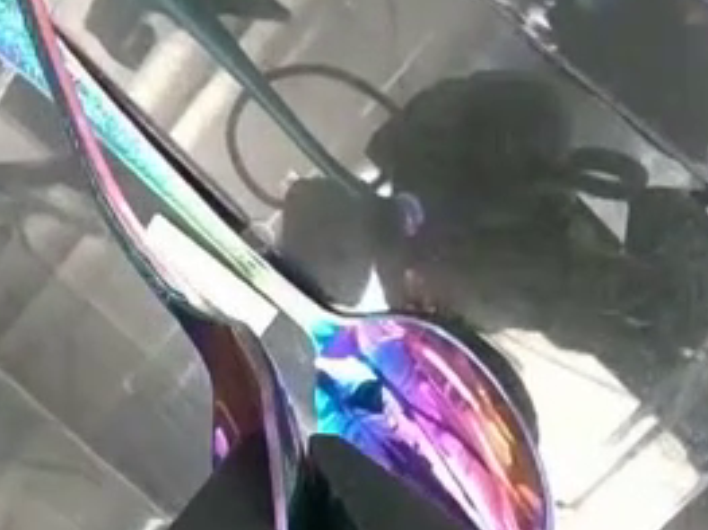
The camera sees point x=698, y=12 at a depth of 19.5 centimeters.
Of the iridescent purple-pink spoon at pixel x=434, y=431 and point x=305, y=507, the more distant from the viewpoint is the iridescent purple-pink spoon at pixel x=434, y=431.
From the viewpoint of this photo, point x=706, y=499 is 20.7 centimeters away.
